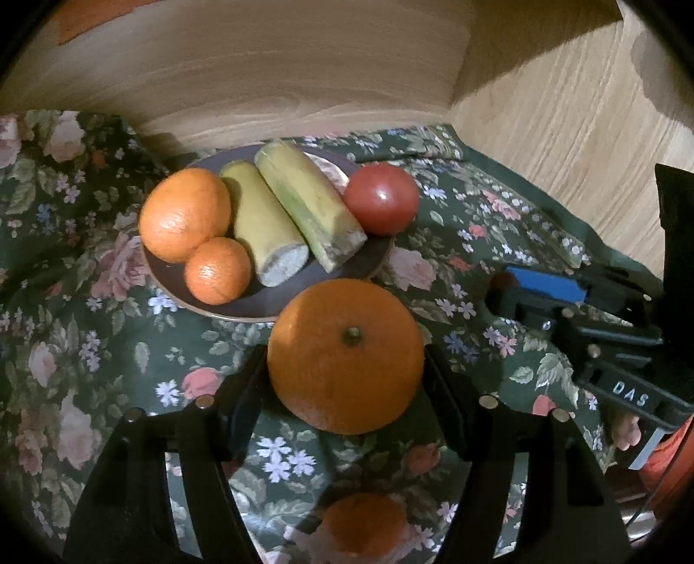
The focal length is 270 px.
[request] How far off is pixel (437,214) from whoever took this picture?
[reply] Depth: 24.0 centimetres.
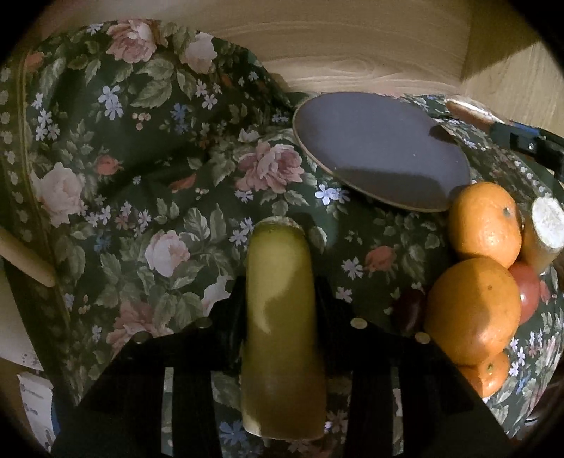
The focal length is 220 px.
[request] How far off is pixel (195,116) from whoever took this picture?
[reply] Depth: 15.8 centimetres.
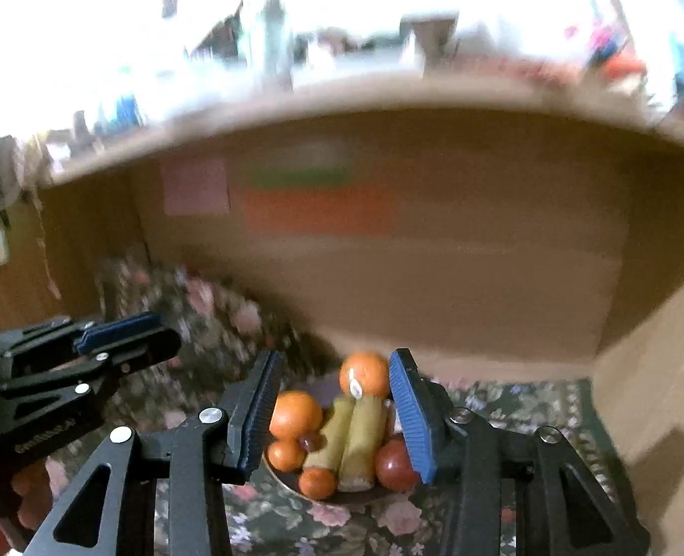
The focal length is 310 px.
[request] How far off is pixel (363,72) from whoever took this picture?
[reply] Depth: 12.4 centimetres.
